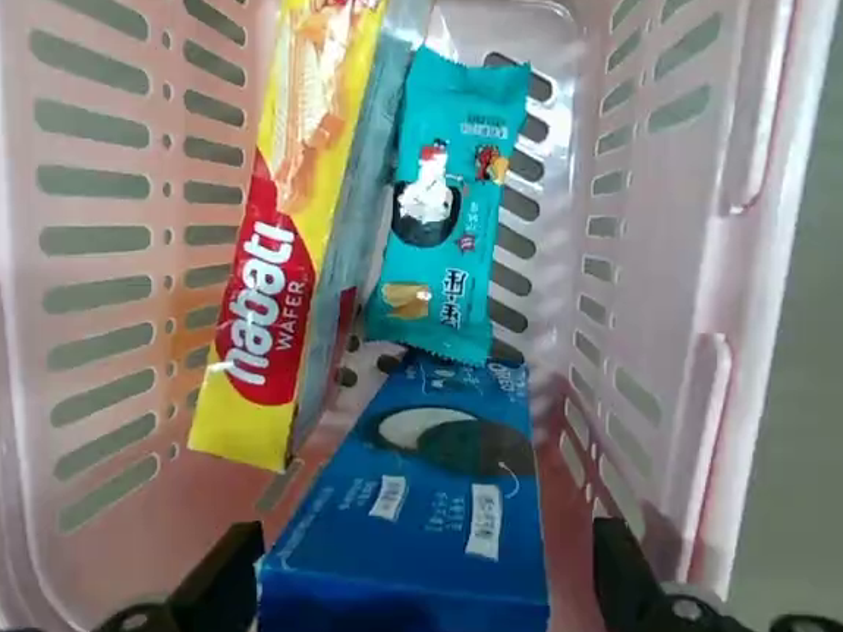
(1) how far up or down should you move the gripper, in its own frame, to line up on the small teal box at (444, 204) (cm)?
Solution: up: 9.5
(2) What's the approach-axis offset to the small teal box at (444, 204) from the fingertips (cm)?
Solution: 9.1
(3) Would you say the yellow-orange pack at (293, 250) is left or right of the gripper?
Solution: left
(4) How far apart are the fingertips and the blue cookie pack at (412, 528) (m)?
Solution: 0.029
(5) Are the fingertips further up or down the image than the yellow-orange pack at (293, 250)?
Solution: down
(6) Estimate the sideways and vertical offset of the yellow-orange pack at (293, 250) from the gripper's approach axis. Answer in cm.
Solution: left: 4.6, up: 7.5
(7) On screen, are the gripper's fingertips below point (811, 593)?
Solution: no
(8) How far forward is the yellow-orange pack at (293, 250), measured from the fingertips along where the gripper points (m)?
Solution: 0.033
